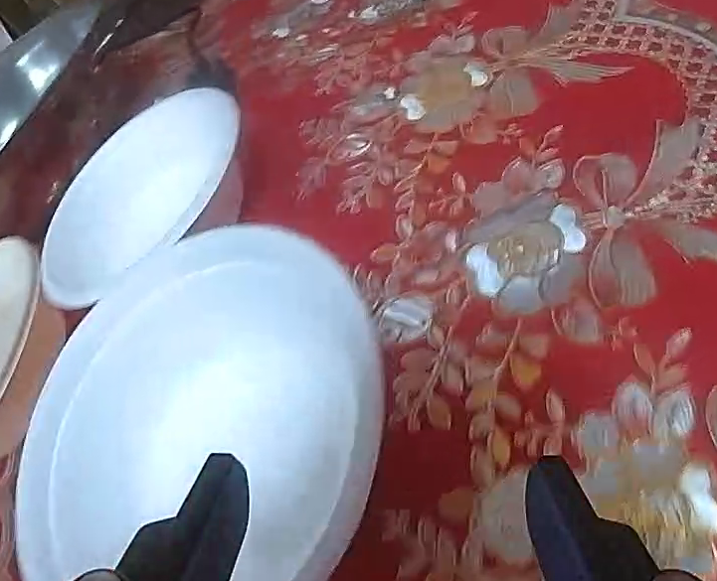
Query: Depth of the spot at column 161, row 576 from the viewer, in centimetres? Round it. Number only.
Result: 8
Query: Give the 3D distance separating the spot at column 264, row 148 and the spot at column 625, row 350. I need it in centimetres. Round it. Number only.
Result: 22
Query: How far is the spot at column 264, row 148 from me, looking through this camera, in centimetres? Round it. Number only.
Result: 33
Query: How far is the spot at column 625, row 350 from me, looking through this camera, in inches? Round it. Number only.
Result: 7
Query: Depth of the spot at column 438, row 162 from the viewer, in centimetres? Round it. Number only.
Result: 26
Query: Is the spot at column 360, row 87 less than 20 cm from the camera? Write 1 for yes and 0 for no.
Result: 0
